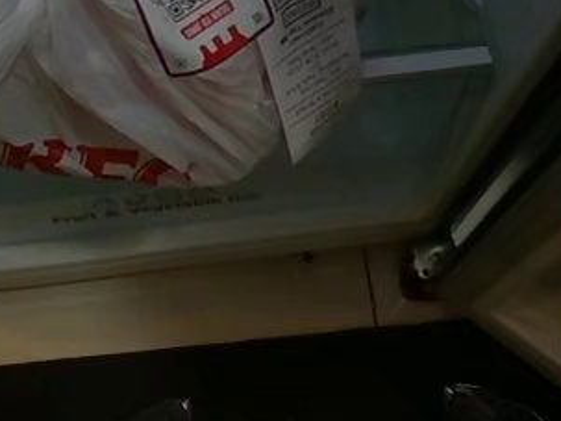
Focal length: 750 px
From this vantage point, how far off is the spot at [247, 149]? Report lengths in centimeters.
The camera is separated from the spot at [247, 149] by 36.6 cm.
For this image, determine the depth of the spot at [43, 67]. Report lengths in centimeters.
The spot at [43, 67] sits 32.4 cm from the camera.
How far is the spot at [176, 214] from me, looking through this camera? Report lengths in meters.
From where the picture was taken, the spot at [176, 214] is about 0.621 m away.
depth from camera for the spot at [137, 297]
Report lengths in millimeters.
The camera is separated from the spot at [137, 297] by 710 mm.
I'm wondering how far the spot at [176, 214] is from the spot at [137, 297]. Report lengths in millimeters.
The distance of the spot at [137, 297] from the spot at [176, 214] is about 131 mm.
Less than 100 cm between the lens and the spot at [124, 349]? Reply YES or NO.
YES
